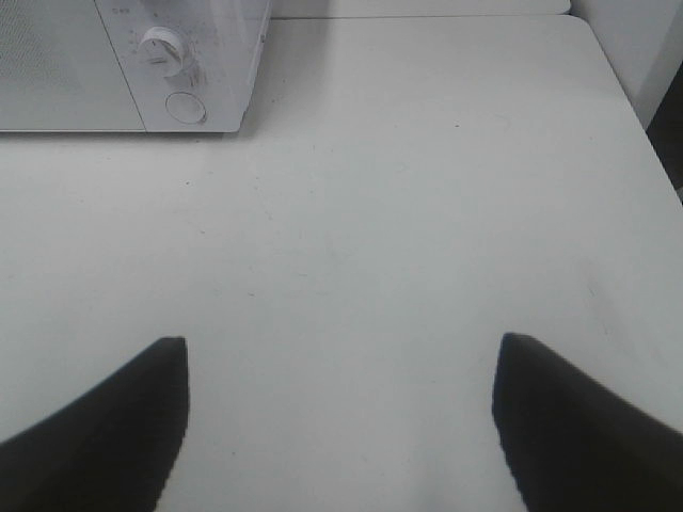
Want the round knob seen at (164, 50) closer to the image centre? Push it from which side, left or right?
left

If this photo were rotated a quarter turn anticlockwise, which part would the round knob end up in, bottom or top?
bottom

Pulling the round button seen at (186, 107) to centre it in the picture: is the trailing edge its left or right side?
left

